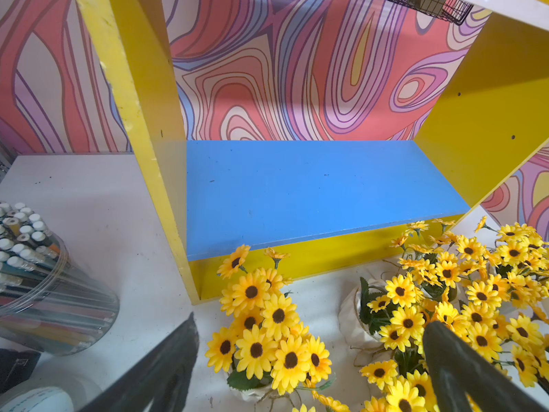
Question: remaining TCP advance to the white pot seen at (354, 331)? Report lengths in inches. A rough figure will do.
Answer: 7 in.

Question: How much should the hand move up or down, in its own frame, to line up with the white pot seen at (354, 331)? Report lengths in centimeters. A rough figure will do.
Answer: Down 24 cm.

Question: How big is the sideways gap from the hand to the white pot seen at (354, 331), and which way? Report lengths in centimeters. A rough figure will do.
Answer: Right 7 cm.

